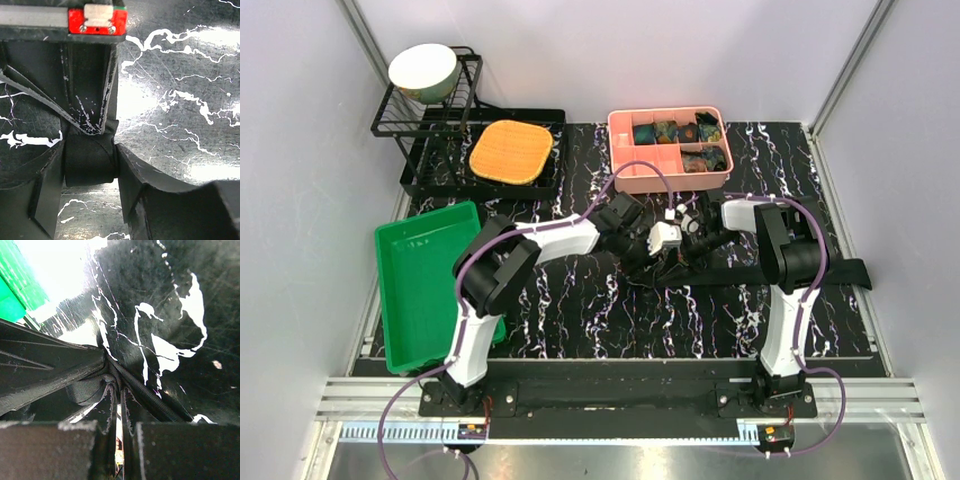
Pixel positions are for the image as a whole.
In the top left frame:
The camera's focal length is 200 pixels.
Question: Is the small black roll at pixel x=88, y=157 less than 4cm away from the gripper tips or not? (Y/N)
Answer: Y

